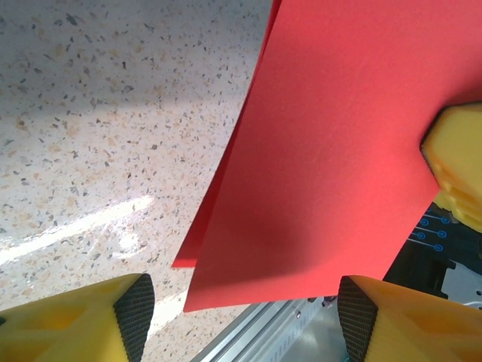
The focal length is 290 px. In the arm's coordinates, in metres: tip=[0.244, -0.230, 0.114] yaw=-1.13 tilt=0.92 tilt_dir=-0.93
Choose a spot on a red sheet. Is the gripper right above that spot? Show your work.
Red sheet: pixel (324, 190)
Spot straight below the gripper: (244, 288)
Error right in the image ≈ 0.017 m
Error up in the image ≈ 0.032 m
Image right, in the arm's axes = (cos(yaw), sin(yaw)) = (cos(-1.13), sin(-1.13)) = (0.427, -0.904)
Image up, in the arm's axes = (-sin(yaw), cos(yaw)) = (0.904, 0.427)
Move = error right × image right + error up × image up = 0.017 × (0.427, -0.904) + 0.032 × (0.904, 0.427) = (0.036, -0.002) m
Target = tip + move = (0.244, -0.230) + (0.036, -0.002) = (0.280, -0.232) m
Length of the move = √(0.036² + (-0.002)²) = 0.036 m
Lined up (within 0.02 m)? 0.036 ≥ 0.02, so no
